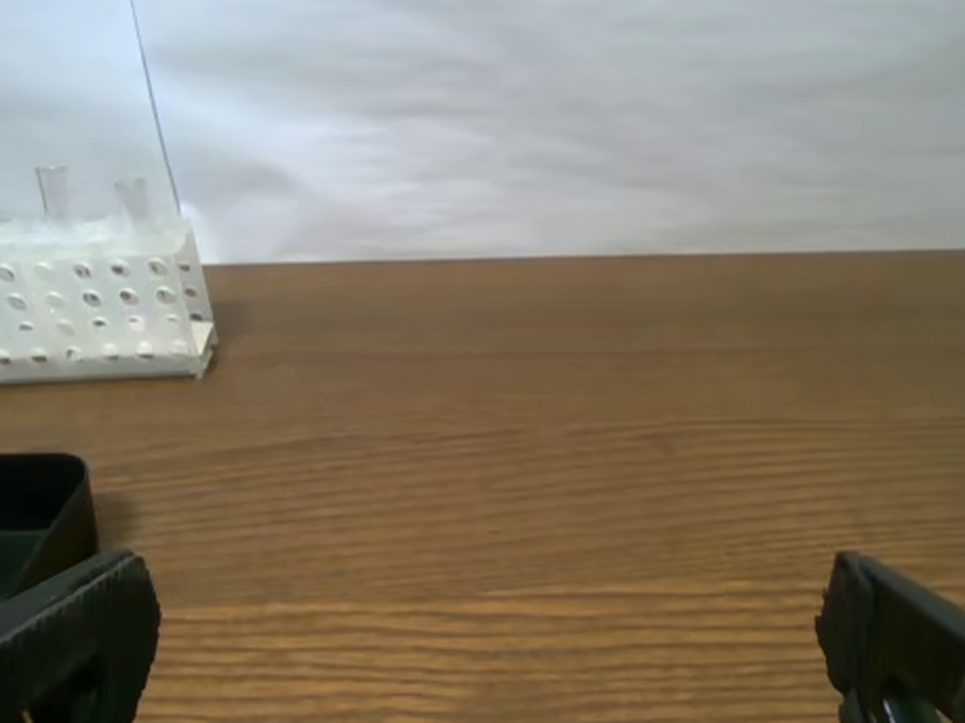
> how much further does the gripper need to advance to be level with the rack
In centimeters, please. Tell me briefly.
About 29.4 cm, forward only.
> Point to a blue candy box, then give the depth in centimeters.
I can't answer that: there isn't a blue candy box in the photo.
